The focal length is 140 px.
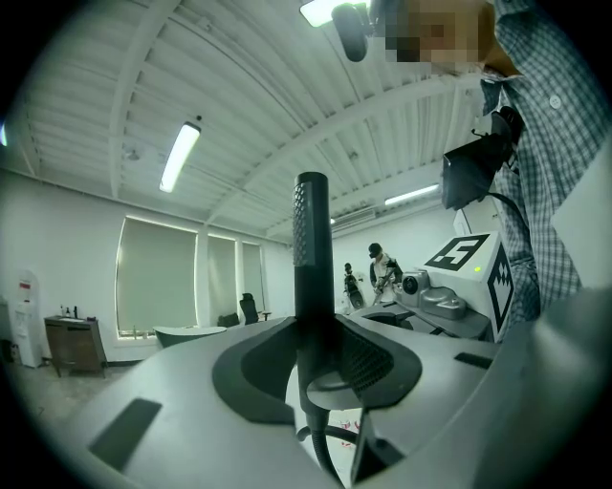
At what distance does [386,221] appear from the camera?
3696 mm

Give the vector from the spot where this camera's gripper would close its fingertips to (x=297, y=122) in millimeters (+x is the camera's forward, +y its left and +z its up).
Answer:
(1302, 146, 1469)

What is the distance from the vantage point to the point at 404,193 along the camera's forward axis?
2588mm

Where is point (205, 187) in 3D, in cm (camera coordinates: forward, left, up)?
(211.4, 182.5, 96.0)

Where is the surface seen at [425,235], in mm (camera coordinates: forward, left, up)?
(3306, -3130, 189)

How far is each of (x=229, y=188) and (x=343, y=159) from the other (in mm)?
2006

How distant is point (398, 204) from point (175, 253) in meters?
5.66

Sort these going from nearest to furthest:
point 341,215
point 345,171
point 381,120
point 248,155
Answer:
point 381,120, point 248,155, point 345,171, point 341,215

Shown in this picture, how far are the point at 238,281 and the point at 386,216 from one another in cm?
428.9

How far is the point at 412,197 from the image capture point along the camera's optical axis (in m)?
3.33

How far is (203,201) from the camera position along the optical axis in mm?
2460

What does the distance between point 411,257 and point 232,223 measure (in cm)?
478.9

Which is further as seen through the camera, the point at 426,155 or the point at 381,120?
the point at 426,155

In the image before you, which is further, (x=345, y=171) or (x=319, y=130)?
(x=345, y=171)

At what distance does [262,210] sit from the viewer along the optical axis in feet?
10.57

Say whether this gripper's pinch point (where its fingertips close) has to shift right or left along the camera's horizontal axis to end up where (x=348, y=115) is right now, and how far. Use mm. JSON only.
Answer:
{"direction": "right", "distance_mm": 426}

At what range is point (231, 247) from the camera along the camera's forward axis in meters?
3.51

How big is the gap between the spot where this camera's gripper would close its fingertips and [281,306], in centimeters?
458.0

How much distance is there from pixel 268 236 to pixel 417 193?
3.96 m

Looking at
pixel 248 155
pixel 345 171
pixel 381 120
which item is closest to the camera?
pixel 381 120

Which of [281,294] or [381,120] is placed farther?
[281,294]

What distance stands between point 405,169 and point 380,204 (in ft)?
3.37

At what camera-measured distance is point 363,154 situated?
1964 millimetres

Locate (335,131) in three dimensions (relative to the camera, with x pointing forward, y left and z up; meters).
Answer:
(1.433, -0.299, 1.306)

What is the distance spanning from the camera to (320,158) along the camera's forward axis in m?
2.00

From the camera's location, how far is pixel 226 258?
330.4 cm

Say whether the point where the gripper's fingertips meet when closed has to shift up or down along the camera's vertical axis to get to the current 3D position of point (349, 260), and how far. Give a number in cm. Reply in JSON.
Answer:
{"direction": "down", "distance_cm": 49.6}
